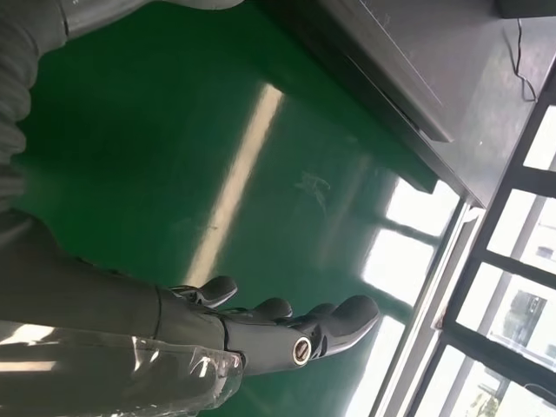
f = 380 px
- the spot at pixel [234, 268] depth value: 38.2 centimeters.
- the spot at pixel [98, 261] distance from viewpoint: 28.6 centimeters.
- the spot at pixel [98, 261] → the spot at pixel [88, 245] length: 1.6 centimeters.
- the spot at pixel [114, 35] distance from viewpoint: 25.0 centimeters.
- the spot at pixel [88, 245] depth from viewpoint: 27.8 centimeters.
